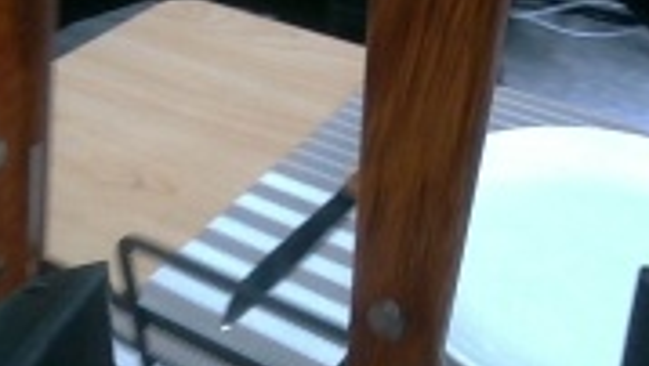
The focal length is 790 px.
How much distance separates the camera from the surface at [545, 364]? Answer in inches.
That's 12.6 in.
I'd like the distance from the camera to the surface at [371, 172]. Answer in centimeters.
About 10.6 cm.
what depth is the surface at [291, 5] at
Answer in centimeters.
I'd say 173.4 cm.
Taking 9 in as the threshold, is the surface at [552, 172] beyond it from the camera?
Yes.
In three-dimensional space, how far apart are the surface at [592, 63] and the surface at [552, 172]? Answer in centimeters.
Best guess: 154.0 cm.
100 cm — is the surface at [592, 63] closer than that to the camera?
No.
